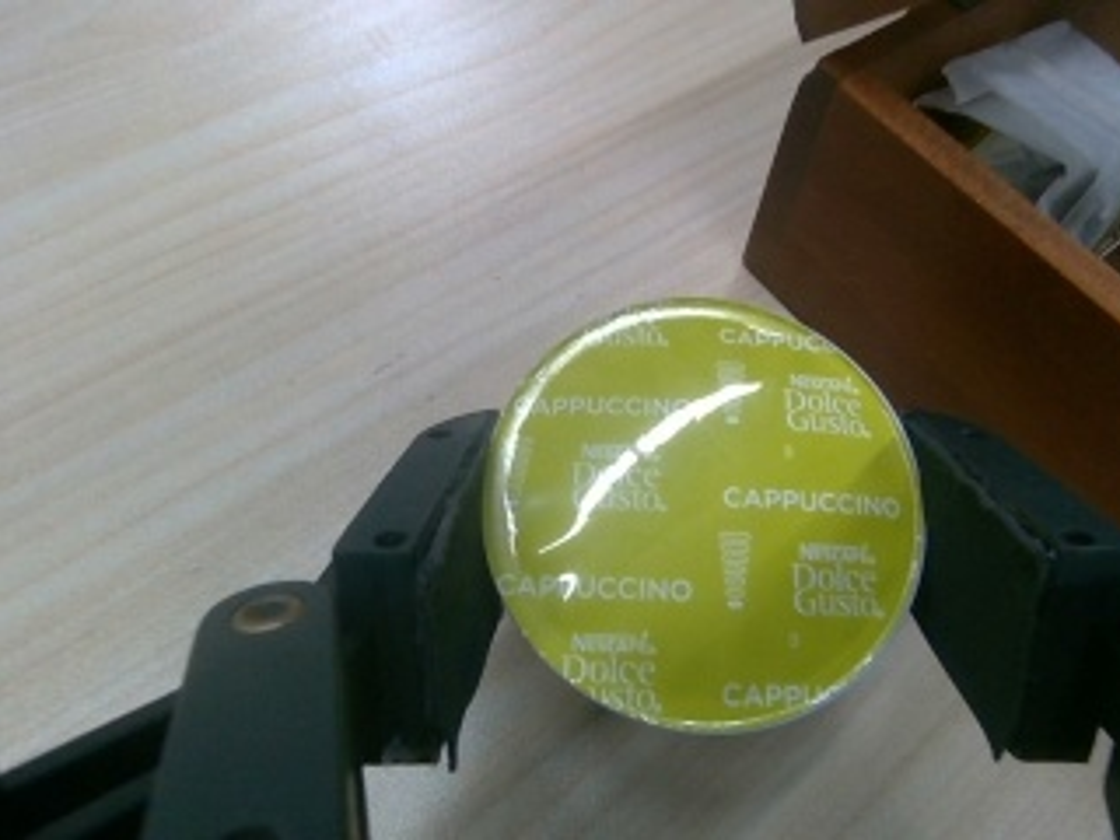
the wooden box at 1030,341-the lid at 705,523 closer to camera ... the lid
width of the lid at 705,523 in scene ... 46 mm
